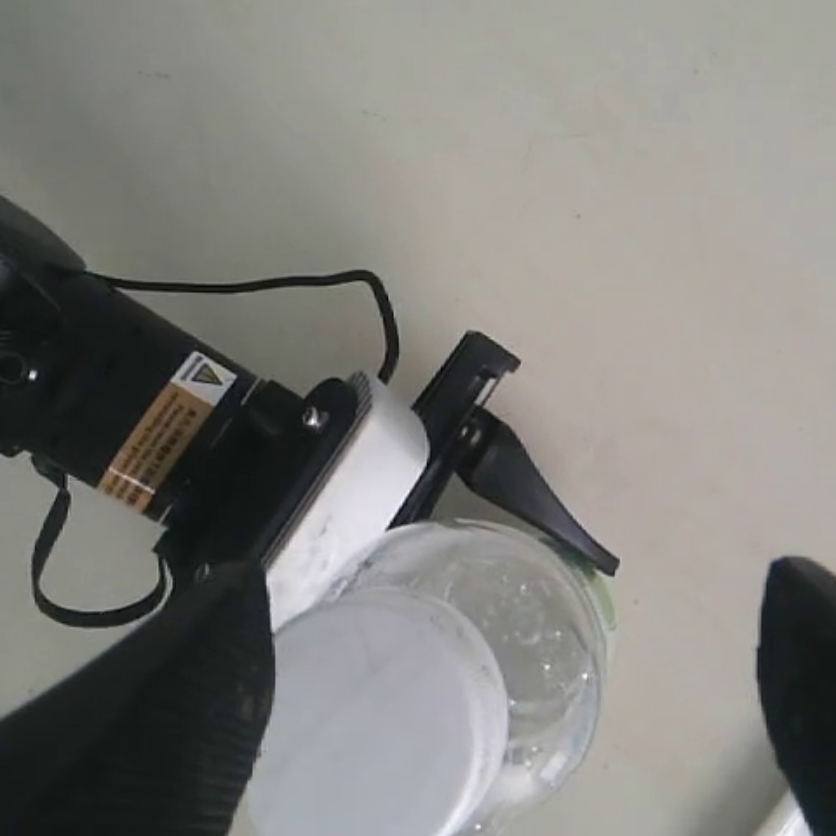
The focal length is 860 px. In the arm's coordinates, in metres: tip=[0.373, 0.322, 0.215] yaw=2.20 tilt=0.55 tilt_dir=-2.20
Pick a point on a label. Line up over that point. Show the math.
Label: at (173, 418)
Where the gripper would land: (564, 593)
Gap right in the picture ≈ -0.126 m
Gap up in the picture ≈ 0.045 m
Picture right, in the arm's axes = (cos(yaw), sin(yaw)) = (cos(2.20), sin(2.20)) = (-0.589, 0.808)
Picture up, in the arm's axes = (-sin(yaw), cos(yaw)) = (-0.808, -0.589)
Move = gap right · picture right + gap up · picture up = -0.126 · (-0.589, 0.808) + 0.045 · (-0.808, -0.589) = (0.038, -0.128) m
New position = tip + move = (0.373, 0.322) + (0.038, -0.128) = (0.411, 0.194) m
Distance to move = √(0.038² + (-0.128)²) = 0.134 m
Lined up before moving (within 0.02 m)? 0.134 ≥ 0.02, so no
